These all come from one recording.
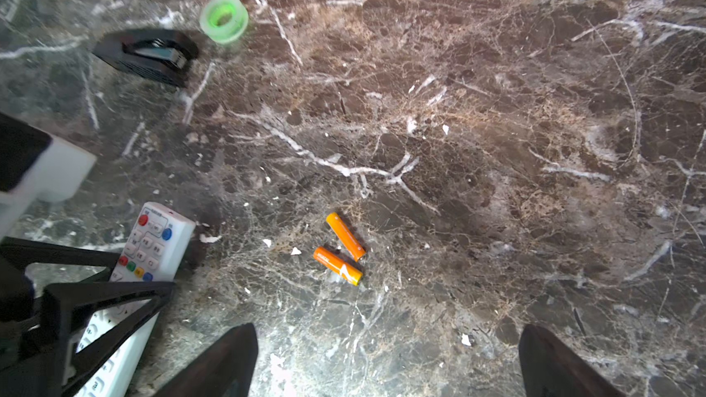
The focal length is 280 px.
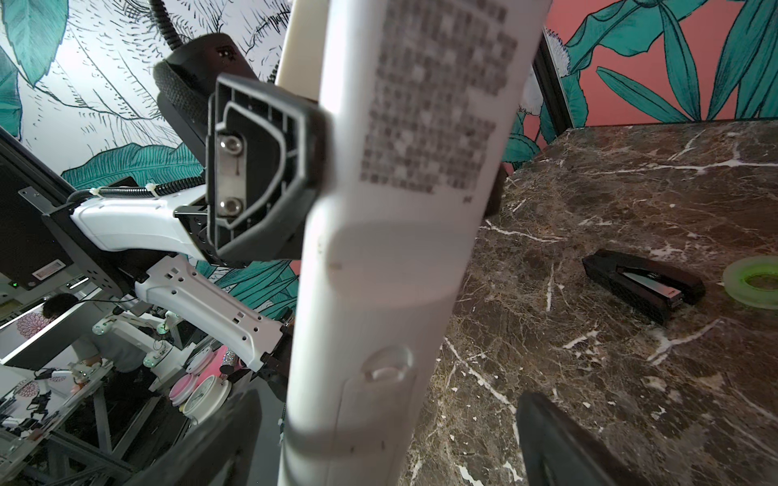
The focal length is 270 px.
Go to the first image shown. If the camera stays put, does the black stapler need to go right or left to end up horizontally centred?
right
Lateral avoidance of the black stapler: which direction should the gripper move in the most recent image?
left
